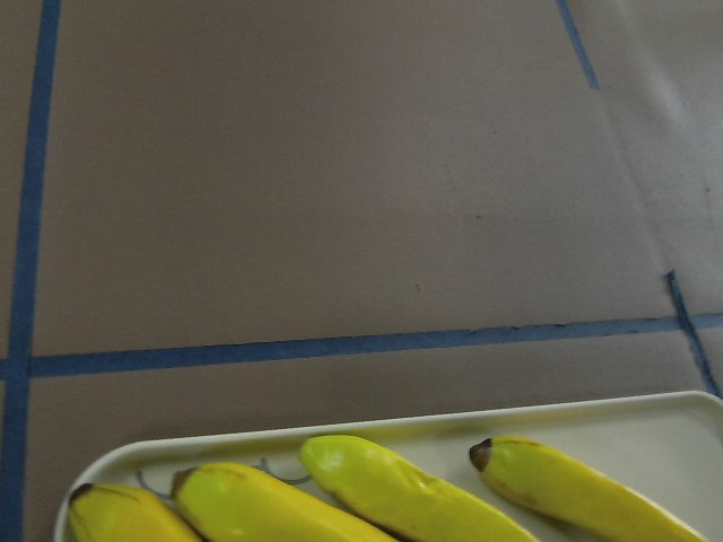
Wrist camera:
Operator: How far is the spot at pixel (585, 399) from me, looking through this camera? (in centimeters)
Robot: Approximately 31.4 centimeters
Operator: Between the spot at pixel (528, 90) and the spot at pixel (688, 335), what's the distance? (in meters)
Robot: Approximately 0.214 meters
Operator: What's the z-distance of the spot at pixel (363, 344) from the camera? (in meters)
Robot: Approximately 0.289 meters
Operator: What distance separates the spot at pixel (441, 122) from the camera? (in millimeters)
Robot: Approximately 370 millimeters
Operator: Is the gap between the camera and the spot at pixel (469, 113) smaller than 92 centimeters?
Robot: Yes
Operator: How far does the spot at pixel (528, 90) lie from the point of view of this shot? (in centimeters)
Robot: Approximately 40.9 centimeters
